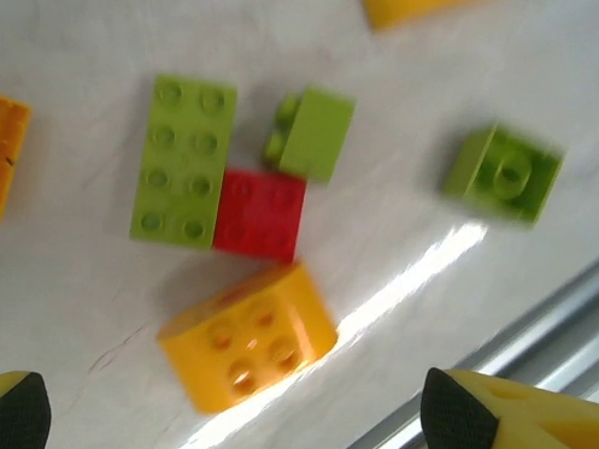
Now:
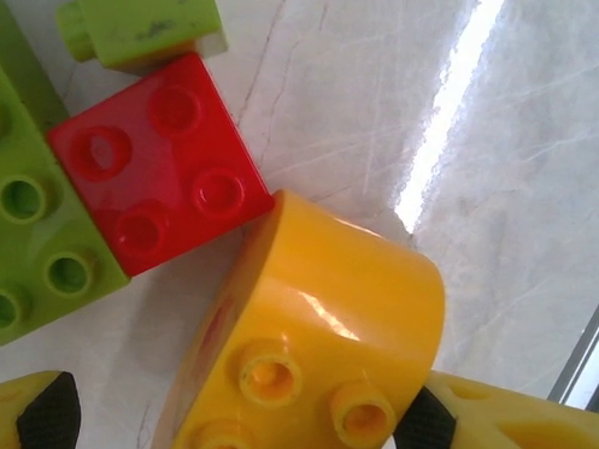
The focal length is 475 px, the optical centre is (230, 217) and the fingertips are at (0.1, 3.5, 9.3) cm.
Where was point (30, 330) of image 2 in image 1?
[151, 240]
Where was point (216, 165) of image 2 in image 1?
[283, 231]
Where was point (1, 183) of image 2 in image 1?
[198, 174]
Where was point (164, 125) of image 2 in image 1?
[274, 201]
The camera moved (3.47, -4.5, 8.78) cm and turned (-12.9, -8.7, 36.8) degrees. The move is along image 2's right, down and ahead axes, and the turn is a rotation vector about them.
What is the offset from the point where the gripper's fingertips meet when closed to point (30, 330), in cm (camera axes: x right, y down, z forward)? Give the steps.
Same point in image 1: (151, 240)
Lens distortion: small
Corrected for the turn = (151, 240) rotated by (12.9, 8.7, -36.8) degrees = (215, 160)
Shift in x = 215 - 30 = 185 px
Pixels from centre = 215 - 230 = -15 px
Depth = (focal length * move right - pixels from centre * move ahead) / shift = (475 * 3.47 - (-15) * 8.78) / 185 = (1648.25 - (-131.7)) / 185 = 1779.95 / 185 = 9.6 cm
Right of the camera = (x - centre x) * depth / focal length = (30 - 230) * 9.6 / 475 = -4.0 cm
Down from the camera = (y - centre y) * depth / focal length = (330 - 217) * 9.6 / 475 = 2.3 cm
From the fingertips = (right, down, depth) - fingertips = (-4.0, 2.3, 9.6) - (0.1, 3.5, 9.3) = (-4.1, -1.2, 0.3) cm
Would the fingertips close on that exact spot? maybe
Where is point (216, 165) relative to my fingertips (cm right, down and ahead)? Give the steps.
Same point in image 1: (283, 231)
Lens distortion: small
Corrected for the turn = (283, 231) rotated by (12.9, 8.7, -36.8) degrees = (319, 69)
Shift in x = 319 - 216 = 103 px
Pixels from centre = 319 - 230 = 89 px
Depth = (focal length * move right - pixels from centre * move ahead) / shift = (475 * 3.47 - 89 * 8.78) / 103 = (1648.25 - 781.42) / 103 = 866.83 / 103 = 8.4 cm
Right of the camera = (x - centre x) * depth / focal length = (216 - 230) * 8.4 / 475 = -0.2 cm
Down from the camera = (y - centre y) * depth / focal length = (165 - 217) * 8.4 / 475 = -0.9 cm
From the fingertips = (right, down, depth) - fingertips = (-0.2, -0.9, 8.4) - (0.1, 3.5, 9.3) = (-0.3, -4.4, -0.9) cm
Would the fingertips close on that exact spot? no
